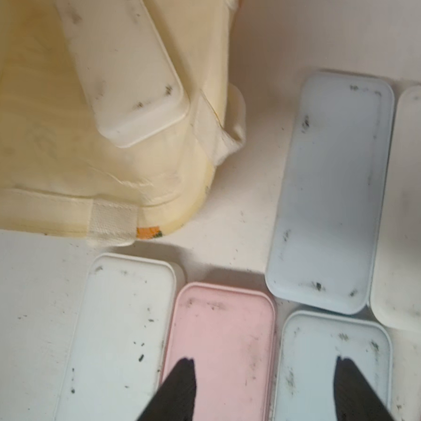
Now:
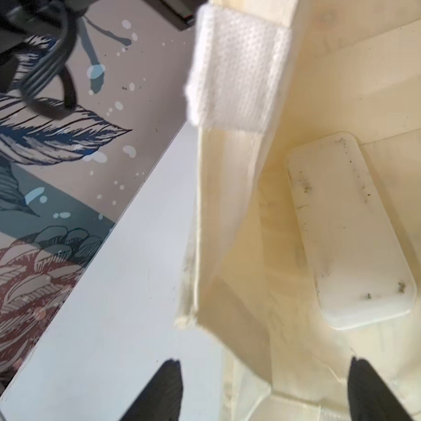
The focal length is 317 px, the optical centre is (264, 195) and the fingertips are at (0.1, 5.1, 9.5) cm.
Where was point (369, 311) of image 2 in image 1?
[142, 118]
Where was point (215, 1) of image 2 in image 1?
out of view
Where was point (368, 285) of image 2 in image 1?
[139, 95]
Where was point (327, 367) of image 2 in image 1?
[107, 173]
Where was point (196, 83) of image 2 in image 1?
out of view
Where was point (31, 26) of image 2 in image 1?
out of view
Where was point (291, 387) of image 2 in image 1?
[57, 187]
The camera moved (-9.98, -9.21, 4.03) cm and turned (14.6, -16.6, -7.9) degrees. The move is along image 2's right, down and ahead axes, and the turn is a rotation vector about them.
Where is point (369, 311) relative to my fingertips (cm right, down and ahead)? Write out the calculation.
In image 1: (142, 118)
Lens distortion: small, but non-square pixels can throw off triangulation
Depth by eye ≈ 27.6 cm
Right of the camera ≈ 9.2 cm
Down from the camera ≈ 9.4 cm
From the fingertips = (right, down, depth) − fingertips = (9.2, 9.4, 27.6) − (0.1, 5.1, 9.5) = (9.1, 4.3, 18.1) cm
Is that point where the fingertips would close? no
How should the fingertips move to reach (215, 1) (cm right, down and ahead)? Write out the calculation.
In image 1: out of view, so can't triangulate
Depth by eye ≈ 10.2 cm
Right of the camera ≈ -1.6 cm
Down from the camera ≈ -5.8 cm
From the fingertips = (right, down, depth) − fingertips = (-1.6, -5.8, 10.2) − (0.1, 5.1, 9.5) = (-1.7, -10.9, 0.7) cm
Is that point where the fingertips would close? no
